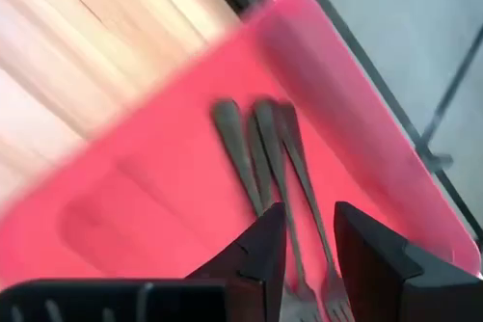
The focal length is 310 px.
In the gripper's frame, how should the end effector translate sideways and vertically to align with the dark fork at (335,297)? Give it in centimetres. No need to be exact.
The alignment correction needed for the dark fork at (335,297) in the end effector's frame is 3 centimetres right and 13 centimetres down.
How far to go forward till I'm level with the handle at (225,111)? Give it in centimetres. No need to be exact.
11 centimetres forward.
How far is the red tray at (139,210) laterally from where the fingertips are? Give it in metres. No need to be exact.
Roughly 0.09 metres left for the red tray at (139,210).
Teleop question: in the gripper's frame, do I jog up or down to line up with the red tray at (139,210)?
For pointing at the red tray at (139,210), the required vertical shift in the gripper's own frame is down.
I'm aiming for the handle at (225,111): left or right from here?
Left, no doubt.
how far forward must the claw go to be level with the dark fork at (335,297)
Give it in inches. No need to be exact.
4 inches from the fingertips.
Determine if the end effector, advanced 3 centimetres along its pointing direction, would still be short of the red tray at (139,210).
yes
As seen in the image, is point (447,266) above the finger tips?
No.
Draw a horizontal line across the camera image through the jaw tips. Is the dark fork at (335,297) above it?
No.
